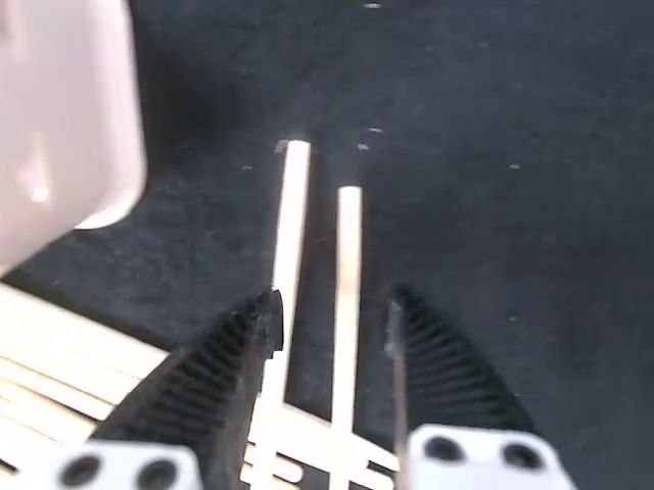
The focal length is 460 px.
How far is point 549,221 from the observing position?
0.444 ft

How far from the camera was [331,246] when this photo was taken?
0.459ft

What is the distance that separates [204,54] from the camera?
0.409ft

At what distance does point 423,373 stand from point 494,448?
0.070 feet

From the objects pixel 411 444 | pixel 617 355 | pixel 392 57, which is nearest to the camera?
pixel 411 444

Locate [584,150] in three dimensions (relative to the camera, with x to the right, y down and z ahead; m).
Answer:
(0.073, -0.024, 0.129)

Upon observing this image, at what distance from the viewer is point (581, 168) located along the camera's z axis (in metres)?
0.130

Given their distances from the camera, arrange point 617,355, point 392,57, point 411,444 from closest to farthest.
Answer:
point 411,444 < point 392,57 < point 617,355

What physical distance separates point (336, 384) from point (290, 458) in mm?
35

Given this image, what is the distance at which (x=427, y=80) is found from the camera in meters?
0.125

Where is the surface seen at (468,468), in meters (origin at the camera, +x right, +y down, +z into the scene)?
(0.023, 0.036, 0.074)

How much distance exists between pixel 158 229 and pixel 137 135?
2.8 cm

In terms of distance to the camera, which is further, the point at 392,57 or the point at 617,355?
the point at 617,355

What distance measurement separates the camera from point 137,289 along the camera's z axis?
0.147 m

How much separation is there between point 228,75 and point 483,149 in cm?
7.3

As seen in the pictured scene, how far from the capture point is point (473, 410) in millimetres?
85

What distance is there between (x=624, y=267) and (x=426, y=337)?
76 millimetres

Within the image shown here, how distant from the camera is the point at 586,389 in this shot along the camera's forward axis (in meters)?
0.152

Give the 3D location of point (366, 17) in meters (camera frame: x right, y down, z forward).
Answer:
(0.012, -0.057, 0.121)

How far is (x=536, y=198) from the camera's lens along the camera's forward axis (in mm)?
133

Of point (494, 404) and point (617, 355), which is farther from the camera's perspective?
point (617, 355)

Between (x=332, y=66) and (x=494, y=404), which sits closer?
(x=494, y=404)

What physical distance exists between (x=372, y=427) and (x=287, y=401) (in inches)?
1.20
